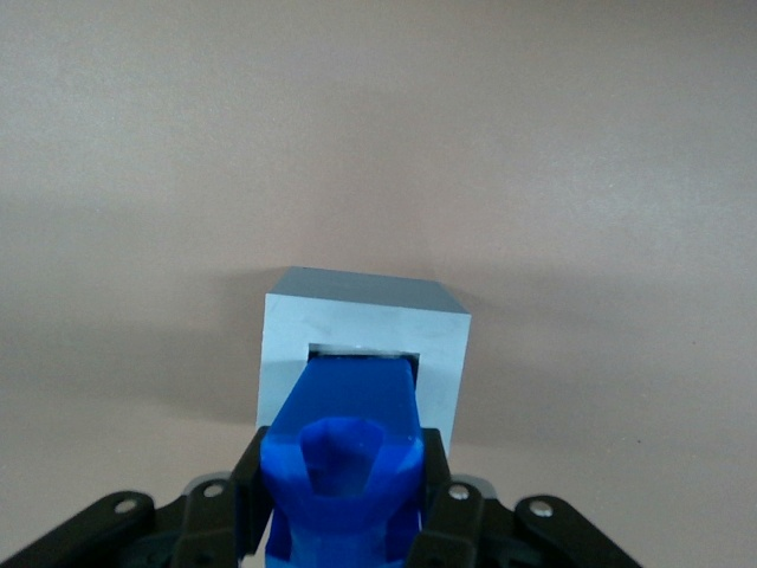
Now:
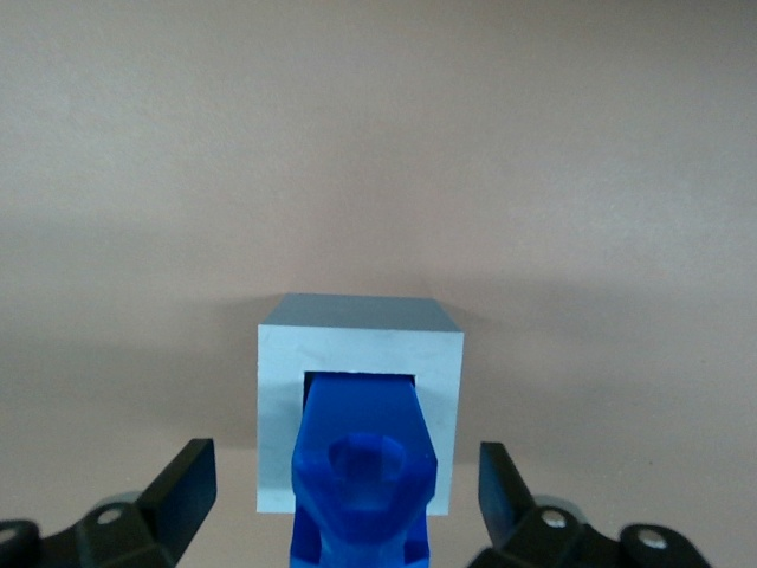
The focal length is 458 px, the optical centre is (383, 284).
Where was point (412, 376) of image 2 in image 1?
[415, 355]
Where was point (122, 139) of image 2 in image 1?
[114, 104]
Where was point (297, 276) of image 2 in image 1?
[295, 250]
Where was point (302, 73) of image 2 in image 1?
[303, 41]
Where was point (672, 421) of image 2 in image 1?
[661, 399]
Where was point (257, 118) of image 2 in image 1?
[256, 86]
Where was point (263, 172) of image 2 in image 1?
[261, 142]
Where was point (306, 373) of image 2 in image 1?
[311, 345]
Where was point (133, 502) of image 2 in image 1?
on the gripper
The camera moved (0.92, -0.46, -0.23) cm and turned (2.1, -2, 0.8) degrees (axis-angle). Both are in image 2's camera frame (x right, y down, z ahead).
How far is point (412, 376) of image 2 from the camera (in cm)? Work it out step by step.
In image 1: (415, 355)
Lens distortion: small
Without the rotation = (415, 355) rotated by (-2.1, 2, -0.8) degrees = (432, 372)
Shift in x = 432 - 412 = 20 px
Pixels from centre = 432 - 383 = 49 px
Depth = (focal length * move right - pixels from centre * move ahead) / shift = (458 * 0.92 - 49 * (-0.23)) / 20 = (421.36 - (-11.27)) / 20 = 432.63 / 20 = 21.6 cm
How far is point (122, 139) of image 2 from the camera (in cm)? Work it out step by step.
In image 1: (114, 104)
Lens distortion: small
Without the rotation = (114, 104) rotated by (-2.1, 2, -0.8) degrees = (136, 130)
Shift in x = 136 - 122 = 14 px
Pixels from centre = 136 - 383 = -247 px
Depth = (focal length * move right - pixels from centre * move ahead) / shift = (458 * 0.92 - (-247) * (-0.23)) / 14 = (421.36 - 56.81) / 14 = 364.55 / 14 = 26.0 cm
